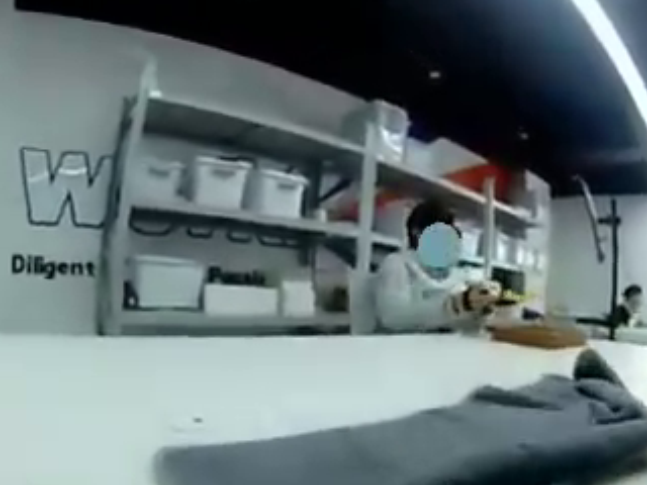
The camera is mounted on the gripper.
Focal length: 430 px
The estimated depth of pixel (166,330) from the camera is 250 centimetres.
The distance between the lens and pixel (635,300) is 391 centimetres.
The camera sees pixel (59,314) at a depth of 217 centimetres.
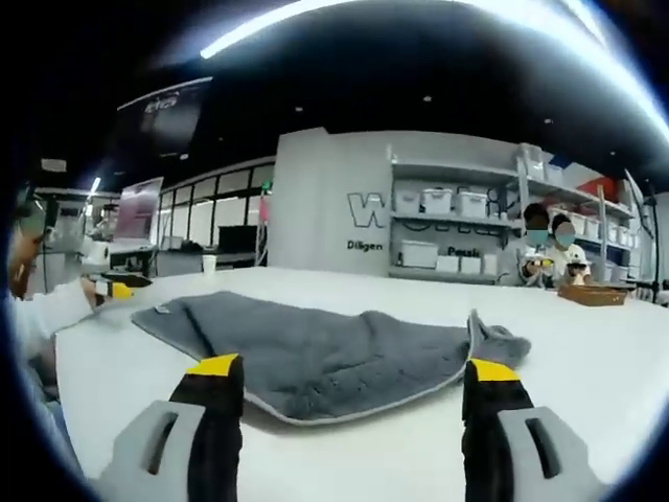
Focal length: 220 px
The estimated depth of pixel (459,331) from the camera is 37 centimetres.
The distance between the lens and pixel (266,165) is 373 centimetres.
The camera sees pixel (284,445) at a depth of 12 centimetres.
